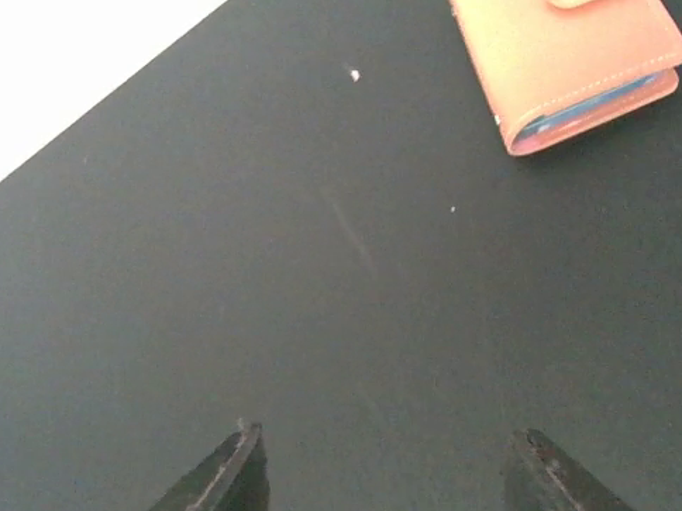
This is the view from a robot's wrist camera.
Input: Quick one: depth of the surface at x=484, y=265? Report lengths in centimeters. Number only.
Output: 23.6
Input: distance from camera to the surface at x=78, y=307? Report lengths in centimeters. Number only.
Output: 37.2
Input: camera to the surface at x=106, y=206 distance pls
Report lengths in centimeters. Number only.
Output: 39.8
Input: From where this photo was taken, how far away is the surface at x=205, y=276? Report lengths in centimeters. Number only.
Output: 32.1
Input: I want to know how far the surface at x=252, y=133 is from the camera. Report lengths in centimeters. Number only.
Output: 34.6
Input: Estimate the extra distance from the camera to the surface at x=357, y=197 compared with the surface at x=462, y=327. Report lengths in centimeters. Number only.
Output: 5.5
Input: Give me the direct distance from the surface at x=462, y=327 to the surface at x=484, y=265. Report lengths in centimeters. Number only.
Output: 2.9
